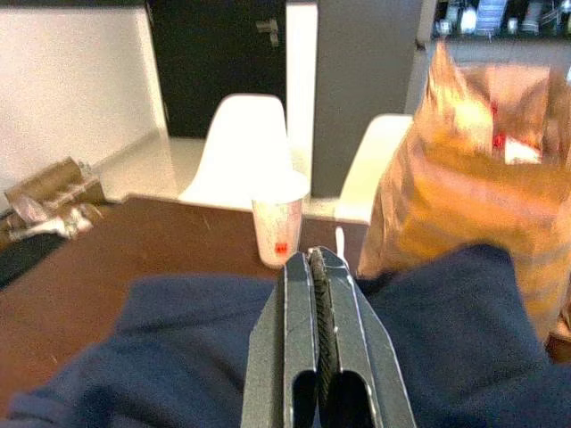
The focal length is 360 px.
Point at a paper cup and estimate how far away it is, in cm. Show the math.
Pixel: (278, 198)
Edge pixels: (253, 219), (301, 219)
Size in the image = 301 - 253 = 48 px
Physical size ≈ 6.5 cm
Distance = focal length · physical size / size in the image = 360 · 6.5 / 48 = 48.8 cm
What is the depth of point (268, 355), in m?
0.070
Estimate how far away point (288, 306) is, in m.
0.078
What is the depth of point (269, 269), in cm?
51.5
